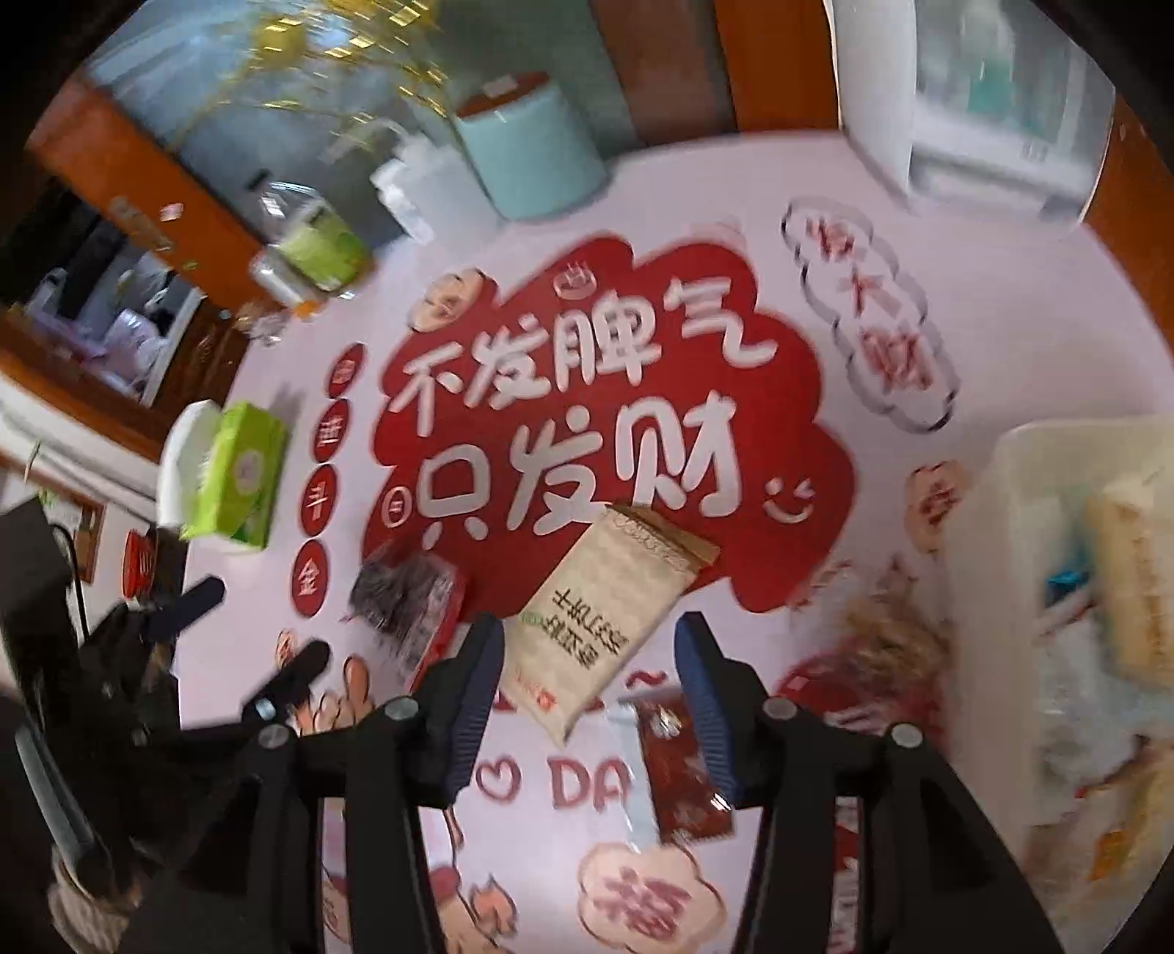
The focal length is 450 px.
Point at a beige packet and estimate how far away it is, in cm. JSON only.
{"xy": [602, 624], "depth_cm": 21.7}
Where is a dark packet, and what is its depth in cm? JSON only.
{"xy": [412, 598], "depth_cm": 26.5}
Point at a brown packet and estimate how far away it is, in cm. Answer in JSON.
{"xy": [679, 771], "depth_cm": 18.1}
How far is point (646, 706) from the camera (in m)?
0.20
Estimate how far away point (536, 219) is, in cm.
36.6
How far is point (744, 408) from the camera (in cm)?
24.4
